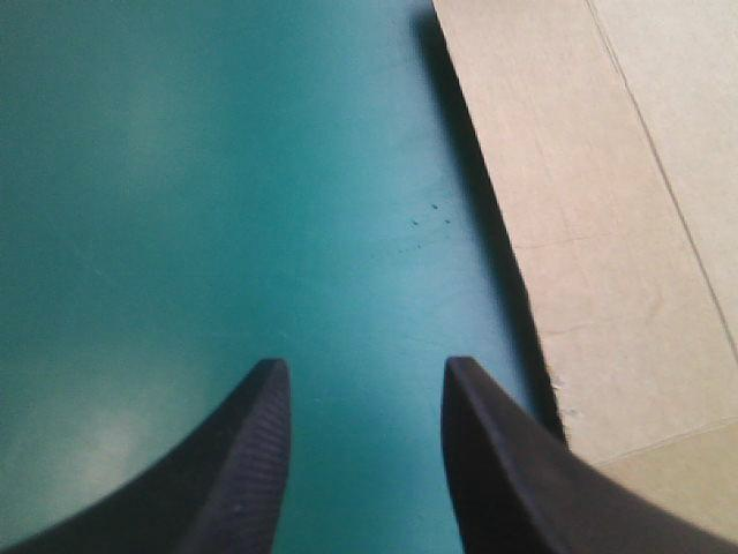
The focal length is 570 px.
What depth does the camera see the spot at (404,120) at? Answer: 292mm.
What depth does the camera see the spot at (271,74) at? Answer: 301mm.
What depth does the camera see the spot at (63,508) at? Answer: 244mm.
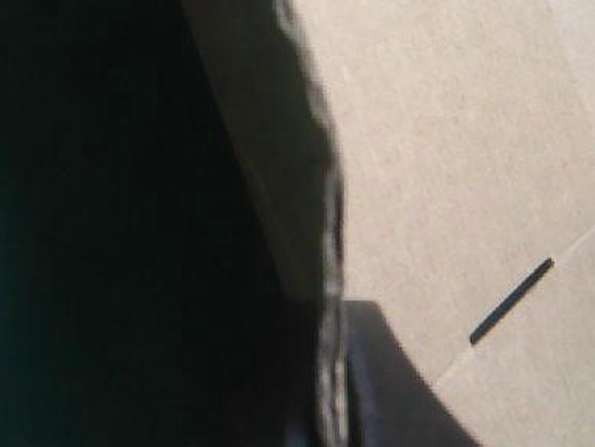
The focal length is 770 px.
What depth does the camera see the spot at (345,382) at? Answer: 96mm.
What depth does the camera see the spot at (402,355) at? Answer: 99mm.
What depth does the camera see the spot at (352,405) at? Answer: 90mm.
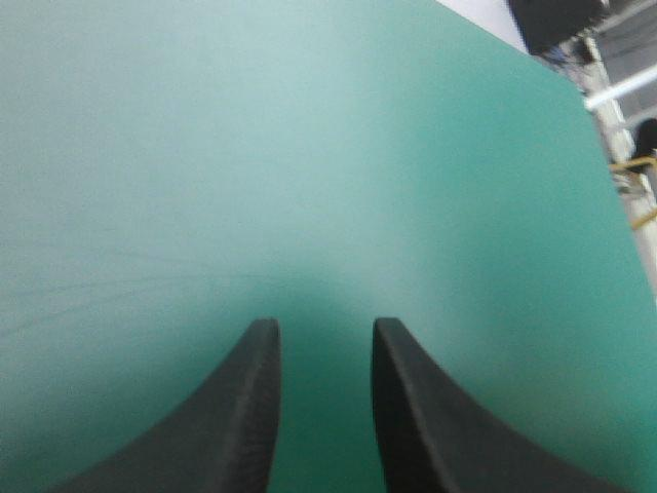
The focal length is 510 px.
What depth does the camera see the spot at (528,457) at? Answer: 66mm.
What depth does the camera see the spot at (461,476) at? Answer: 61mm.
What depth does the camera see the spot at (209,394) at? Answer: 84mm.
